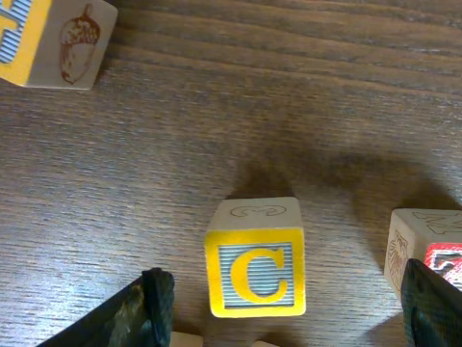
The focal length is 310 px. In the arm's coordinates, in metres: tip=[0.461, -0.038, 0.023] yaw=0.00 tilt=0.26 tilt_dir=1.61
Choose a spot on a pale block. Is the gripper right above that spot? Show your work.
Pale block: at (38, 39)
Spot straight below the gripper: (273, 284)
Offset right in the picture ≈ -0.060 m
Offset up in the picture ≈ 0.070 m
Picture right, in the arm's axes = (cos(yaw), sin(yaw)) = (cos(0.00), sin(0.00)) = (1.000, 0.000)
Picture up, in the arm's axes = (-sin(yaw), cos(yaw)) = (0.000, 1.000)
Move = offset right × picture right + offset up × picture up = -0.060 × (1.000, 0.000) + 0.070 × (0.000, 1.000) = (-0.060, 0.070) m
Goal = tip + move = (0.461, -0.038) + (-0.060, 0.070) = (0.401, 0.032) m
Distance to move = √((-0.060)² + 0.070²) = 0.092 m
Lined up (within 0.02 m)? 0.092 ≥ 0.02, so no
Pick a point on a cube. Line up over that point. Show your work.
Cube: at (255, 230)
Spot straight below the gripper: (273, 284)
Offset right in the picture ≈ -0.005 m
Offset up in the picture ≈ 0.018 m
Picture right, in the arm's axes = (cos(yaw), sin(yaw)) = (cos(0.00), sin(0.00)) = (1.000, 0.000)
Picture up, in the arm's axes = (-sin(yaw), cos(yaw)) = (0.000, 1.000)
Move = offset right × picture right + offset up × picture up = -0.005 × (1.000, 0.000) + 0.018 × (0.000, 1.000) = (-0.005, 0.018) m
Goal = tip + move = (0.461, -0.038) + (-0.005, 0.018) = (0.456, -0.020) m
Distance to move = √((-0.005)² + 0.018²) = 0.019 m
Lined up before moving (within 0.02 m)? 0.019 < 0.02, so yes
